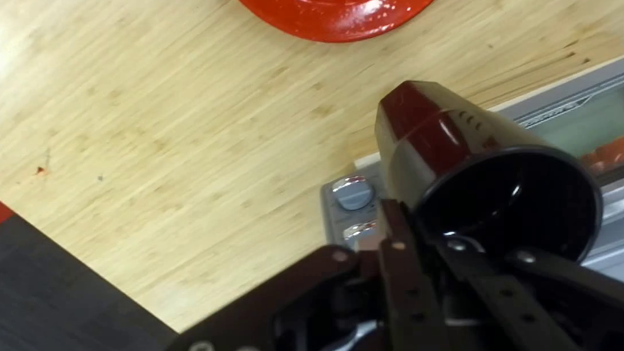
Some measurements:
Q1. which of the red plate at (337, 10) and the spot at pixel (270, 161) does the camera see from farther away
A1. The spot at pixel (270, 161).

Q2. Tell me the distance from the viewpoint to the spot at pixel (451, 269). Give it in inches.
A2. 4.6 in.

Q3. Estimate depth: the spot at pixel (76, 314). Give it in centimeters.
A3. 176.0 cm.

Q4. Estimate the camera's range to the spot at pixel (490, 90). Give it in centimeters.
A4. 47.8 cm.

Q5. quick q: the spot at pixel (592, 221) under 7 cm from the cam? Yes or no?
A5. No.

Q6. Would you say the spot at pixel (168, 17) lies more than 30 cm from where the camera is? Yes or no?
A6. Yes.

